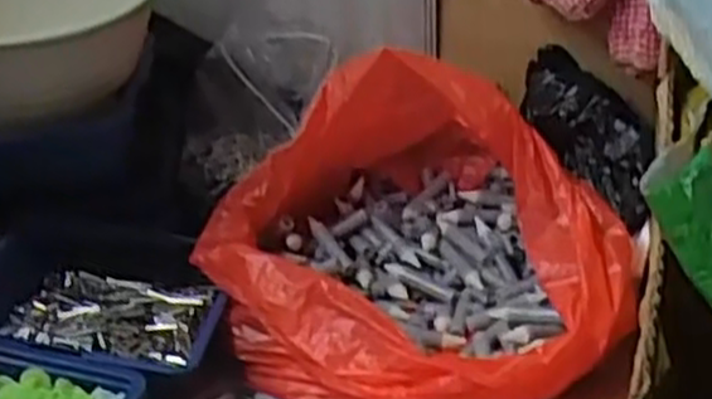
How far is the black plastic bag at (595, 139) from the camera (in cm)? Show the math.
Opposite edges: (525, 84), (649, 211)
Physical size ≈ 11.2 cm
Size in pixels = √((649 − 525)² + (211 − 84)²) = 177 px
Focal length ≈ 970 px
Depth = focal length × physical size / size in pixels = 970 × 11.2 / 177 = 61.4 cm
